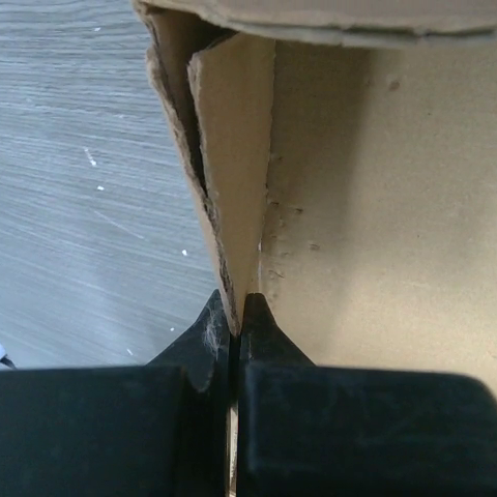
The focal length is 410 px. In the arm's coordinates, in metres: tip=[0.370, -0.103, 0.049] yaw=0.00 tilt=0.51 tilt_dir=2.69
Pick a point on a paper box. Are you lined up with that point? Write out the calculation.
Paper box: pixel (376, 165)
Going straight down, the gripper lands at: (270, 242)
Error right in the image ≈ 0.035 m
Error up in the image ≈ 0.046 m
Image right, in the arm's axes = (cos(yaw), sin(yaw)) = (cos(0.00), sin(0.00)) = (1.000, 0.000)
Image up, in the arm's axes = (-sin(yaw), cos(yaw)) = (0.000, 1.000)
Move = error right * image right + error up * image up = 0.035 * (1.000, 0.000) + 0.046 * (0.000, 1.000) = (0.035, 0.046) m
New position = tip + move = (0.370, -0.103) + (0.035, 0.046) = (0.405, -0.057) m
Distance to move = sqrt(0.035^2 + 0.046^2) = 0.058 m
Lined up (within 0.02 m)? 0.058 >= 0.02, so no
